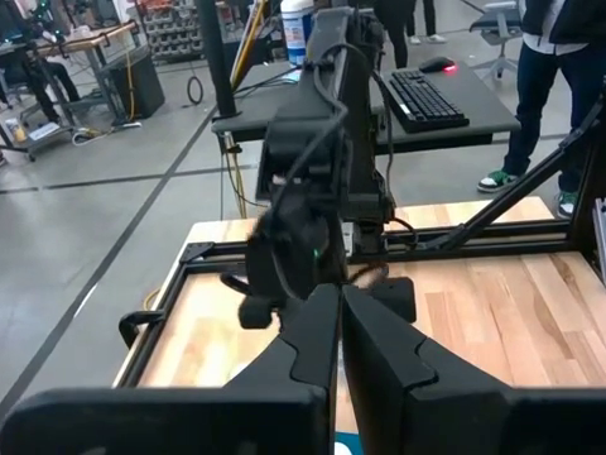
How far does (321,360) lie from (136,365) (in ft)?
2.292

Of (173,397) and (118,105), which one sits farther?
(118,105)

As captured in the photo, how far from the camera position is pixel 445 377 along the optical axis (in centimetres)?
6.1

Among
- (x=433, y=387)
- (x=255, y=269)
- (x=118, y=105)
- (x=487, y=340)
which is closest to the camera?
(x=433, y=387)

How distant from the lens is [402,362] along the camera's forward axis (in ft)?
0.214

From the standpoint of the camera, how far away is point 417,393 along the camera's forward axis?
56 mm

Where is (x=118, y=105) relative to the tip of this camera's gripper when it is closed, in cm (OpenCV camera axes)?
(-184.3, -122.6, 392.1)

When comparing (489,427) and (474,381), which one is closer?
(489,427)

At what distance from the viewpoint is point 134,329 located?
0.751m

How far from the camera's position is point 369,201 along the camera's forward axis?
2.207 feet

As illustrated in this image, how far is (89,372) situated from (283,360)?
1.910m

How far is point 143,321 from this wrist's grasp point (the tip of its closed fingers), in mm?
720

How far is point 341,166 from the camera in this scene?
35.1cm

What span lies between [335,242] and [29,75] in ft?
14.279

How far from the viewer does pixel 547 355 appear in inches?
23.59

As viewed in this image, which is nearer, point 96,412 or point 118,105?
point 96,412

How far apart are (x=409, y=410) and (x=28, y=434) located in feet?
0.149

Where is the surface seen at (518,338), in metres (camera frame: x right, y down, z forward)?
(0.333, 0.171, 0.629)

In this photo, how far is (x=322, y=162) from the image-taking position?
0.348 meters

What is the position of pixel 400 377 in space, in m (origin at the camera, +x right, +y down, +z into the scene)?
(0.015, 0.023, 0.061)

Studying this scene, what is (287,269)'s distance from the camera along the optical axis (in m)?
0.321

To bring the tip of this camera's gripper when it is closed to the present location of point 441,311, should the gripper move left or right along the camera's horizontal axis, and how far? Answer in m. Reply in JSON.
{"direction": "right", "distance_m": 0.224}

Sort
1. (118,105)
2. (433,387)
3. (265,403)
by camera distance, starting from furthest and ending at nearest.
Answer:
(118,105) → (433,387) → (265,403)

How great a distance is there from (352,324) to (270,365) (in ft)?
0.091

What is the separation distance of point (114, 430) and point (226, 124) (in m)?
1.106

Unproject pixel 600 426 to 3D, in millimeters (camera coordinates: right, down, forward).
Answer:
(26, 17, 35)

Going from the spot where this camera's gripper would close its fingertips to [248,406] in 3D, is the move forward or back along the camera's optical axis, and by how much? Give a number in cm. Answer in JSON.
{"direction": "back", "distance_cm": 7.5}
